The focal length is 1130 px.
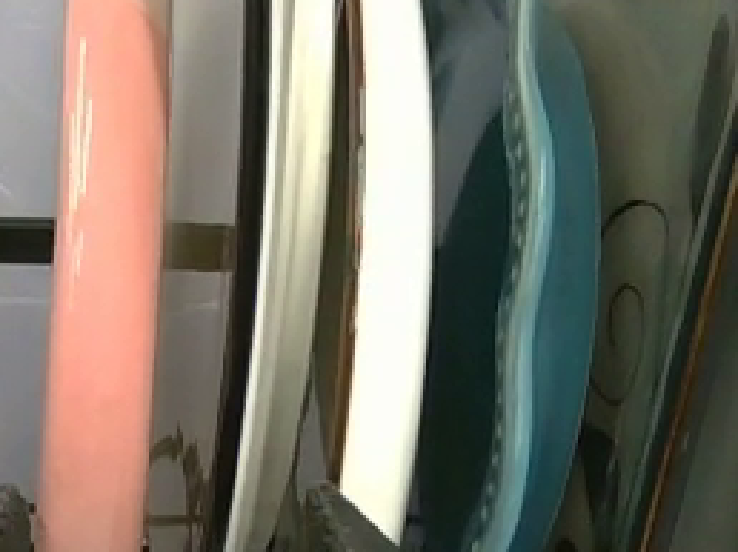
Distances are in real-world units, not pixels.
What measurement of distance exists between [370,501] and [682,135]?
3.02 inches

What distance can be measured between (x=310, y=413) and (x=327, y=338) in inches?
0.47

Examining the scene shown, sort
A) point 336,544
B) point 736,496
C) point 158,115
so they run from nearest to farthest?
point 336,544 < point 158,115 < point 736,496

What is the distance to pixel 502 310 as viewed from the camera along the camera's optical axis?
167mm

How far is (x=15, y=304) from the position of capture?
1.542ft

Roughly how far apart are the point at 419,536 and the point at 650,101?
82 mm

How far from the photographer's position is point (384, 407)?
16.3 cm

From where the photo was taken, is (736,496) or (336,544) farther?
(736,496)

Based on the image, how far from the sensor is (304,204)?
15.4cm

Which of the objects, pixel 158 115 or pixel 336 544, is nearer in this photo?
pixel 336 544

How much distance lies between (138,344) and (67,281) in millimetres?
13

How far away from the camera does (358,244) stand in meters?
0.161

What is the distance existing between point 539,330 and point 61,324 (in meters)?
0.067

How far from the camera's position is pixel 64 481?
0.495ft

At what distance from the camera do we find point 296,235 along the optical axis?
153mm

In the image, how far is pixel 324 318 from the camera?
0.165 m

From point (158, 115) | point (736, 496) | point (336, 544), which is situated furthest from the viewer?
point (736, 496)

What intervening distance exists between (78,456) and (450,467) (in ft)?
0.203

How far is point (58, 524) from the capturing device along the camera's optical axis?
0.152 meters

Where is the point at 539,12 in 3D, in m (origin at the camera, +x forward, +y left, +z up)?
(0.178, -0.024, 0.039)

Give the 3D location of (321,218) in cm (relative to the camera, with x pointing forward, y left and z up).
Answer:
(15.8, 0.7, 0.8)

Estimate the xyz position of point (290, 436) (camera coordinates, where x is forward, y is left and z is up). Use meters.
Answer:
(0.165, 0.012, -0.024)
